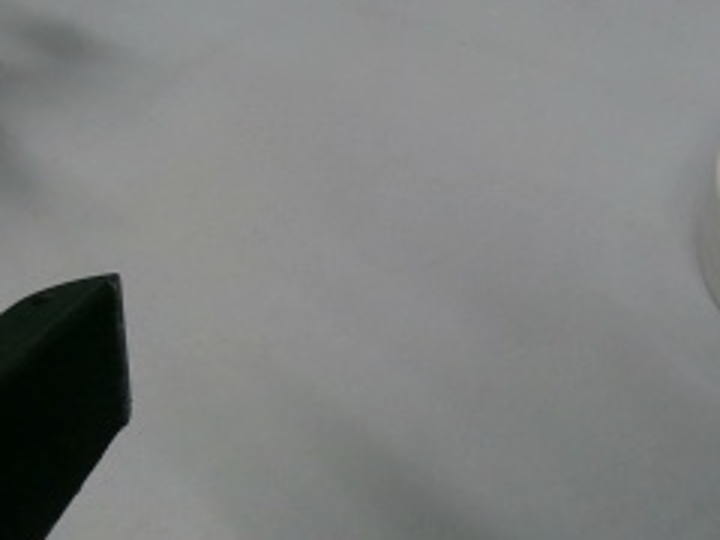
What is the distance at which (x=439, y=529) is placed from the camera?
0.519 feet

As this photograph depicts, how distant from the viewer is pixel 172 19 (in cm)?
35.1

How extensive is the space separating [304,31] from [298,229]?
0.13 m

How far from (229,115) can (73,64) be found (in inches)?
4.84

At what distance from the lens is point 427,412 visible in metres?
0.18

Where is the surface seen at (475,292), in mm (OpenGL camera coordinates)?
(35, -7, -196)

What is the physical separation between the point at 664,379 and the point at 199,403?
0.13 meters

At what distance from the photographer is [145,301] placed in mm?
228

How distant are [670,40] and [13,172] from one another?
0.28 m

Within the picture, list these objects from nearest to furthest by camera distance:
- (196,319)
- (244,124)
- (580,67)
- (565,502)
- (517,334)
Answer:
(565,502)
(517,334)
(196,319)
(580,67)
(244,124)

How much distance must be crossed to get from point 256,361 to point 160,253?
0.219ft

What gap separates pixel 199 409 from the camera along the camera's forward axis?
196 millimetres

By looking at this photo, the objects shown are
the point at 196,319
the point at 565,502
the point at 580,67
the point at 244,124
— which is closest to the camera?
the point at 565,502

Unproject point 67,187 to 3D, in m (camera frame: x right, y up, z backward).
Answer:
(-0.125, 0.036, -0.280)

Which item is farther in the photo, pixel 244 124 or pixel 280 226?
pixel 244 124

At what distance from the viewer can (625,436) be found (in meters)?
0.16

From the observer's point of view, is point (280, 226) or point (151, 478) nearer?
point (151, 478)

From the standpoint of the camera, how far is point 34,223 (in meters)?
0.27

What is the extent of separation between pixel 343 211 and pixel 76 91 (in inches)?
7.16

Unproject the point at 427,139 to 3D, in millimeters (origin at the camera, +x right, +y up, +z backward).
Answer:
(25, 49, -242)

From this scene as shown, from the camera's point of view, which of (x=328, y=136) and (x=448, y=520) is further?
(x=328, y=136)

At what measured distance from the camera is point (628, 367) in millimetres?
170

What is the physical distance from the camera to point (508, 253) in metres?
0.20
